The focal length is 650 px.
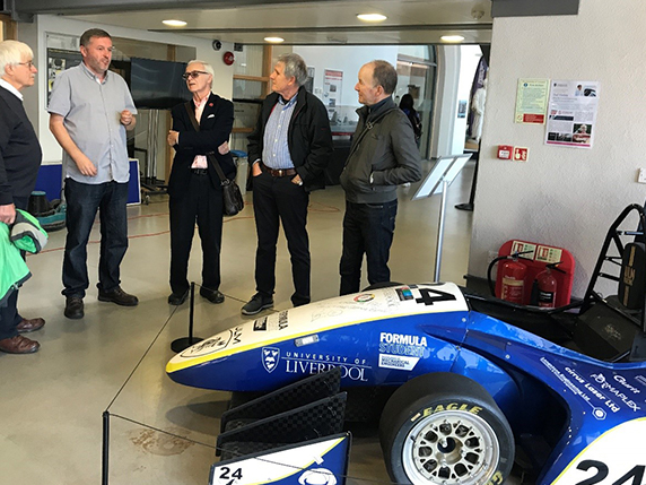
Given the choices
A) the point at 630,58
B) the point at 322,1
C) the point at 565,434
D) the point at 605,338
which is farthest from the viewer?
the point at 322,1

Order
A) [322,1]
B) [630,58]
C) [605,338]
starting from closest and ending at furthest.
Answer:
[605,338] < [630,58] < [322,1]

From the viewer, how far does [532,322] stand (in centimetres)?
309

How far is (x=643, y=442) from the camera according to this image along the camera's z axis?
2.20m

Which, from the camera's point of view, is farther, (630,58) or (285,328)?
(630,58)

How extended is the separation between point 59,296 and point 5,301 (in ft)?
4.14

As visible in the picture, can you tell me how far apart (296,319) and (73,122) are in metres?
2.12

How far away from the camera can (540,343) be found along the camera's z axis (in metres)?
2.56

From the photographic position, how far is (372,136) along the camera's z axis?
377 centimetres

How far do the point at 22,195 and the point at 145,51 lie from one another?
6296 millimetres

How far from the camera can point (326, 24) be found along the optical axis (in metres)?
6.72

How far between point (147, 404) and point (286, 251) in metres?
3.35

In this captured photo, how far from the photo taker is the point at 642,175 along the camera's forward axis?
149 inches

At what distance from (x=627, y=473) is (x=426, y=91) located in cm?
1583

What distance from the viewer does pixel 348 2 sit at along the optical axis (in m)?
5.03

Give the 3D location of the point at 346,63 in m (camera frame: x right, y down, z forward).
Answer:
(0.43, -3.30, 12.13)

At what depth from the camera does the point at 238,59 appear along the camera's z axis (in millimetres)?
9756

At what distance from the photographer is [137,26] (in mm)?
7700

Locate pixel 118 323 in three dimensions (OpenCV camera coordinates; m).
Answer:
(-1.28, 0.51, 4.05)

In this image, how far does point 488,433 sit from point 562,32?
2.63m

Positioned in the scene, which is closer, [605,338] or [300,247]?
[605,338]

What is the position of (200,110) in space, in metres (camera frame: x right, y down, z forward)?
(-0.80, -0.86, 4.24)
